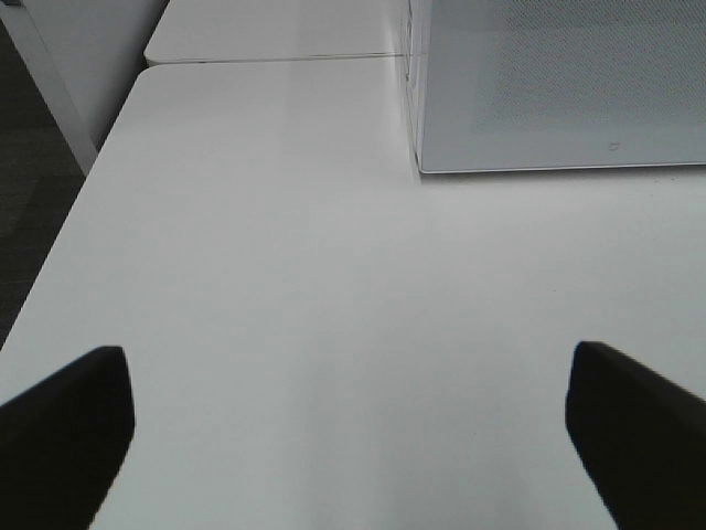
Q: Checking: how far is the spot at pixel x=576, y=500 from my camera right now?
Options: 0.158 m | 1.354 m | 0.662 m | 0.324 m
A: 0.324 m
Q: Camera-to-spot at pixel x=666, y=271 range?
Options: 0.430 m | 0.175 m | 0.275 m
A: 0.430 m
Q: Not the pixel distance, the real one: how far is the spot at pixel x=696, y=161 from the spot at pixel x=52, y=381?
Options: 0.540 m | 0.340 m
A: 0.540 m
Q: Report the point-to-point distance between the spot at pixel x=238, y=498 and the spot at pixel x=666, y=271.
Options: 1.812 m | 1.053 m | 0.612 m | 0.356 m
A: 0.356 m
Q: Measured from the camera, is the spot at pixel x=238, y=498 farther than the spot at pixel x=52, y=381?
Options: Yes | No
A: Yes
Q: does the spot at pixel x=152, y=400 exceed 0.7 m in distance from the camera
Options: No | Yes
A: No
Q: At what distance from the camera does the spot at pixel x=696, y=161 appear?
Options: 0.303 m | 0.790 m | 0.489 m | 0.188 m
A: 0.489 m
